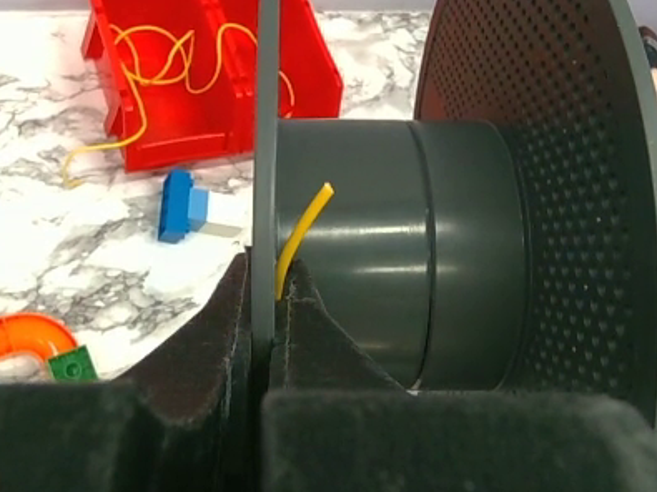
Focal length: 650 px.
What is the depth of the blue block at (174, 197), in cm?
62.3
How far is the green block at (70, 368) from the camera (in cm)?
49.1
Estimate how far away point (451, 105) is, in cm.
20.9
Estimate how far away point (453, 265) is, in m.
0.156
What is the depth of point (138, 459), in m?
0.044
